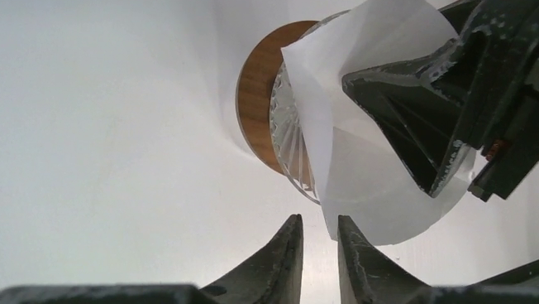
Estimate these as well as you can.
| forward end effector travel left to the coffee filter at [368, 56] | 8.6 cm. |
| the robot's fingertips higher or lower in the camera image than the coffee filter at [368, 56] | Lower. |
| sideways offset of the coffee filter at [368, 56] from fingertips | 2.5 cm to the right. |
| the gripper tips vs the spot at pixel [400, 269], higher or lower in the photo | Higher. |
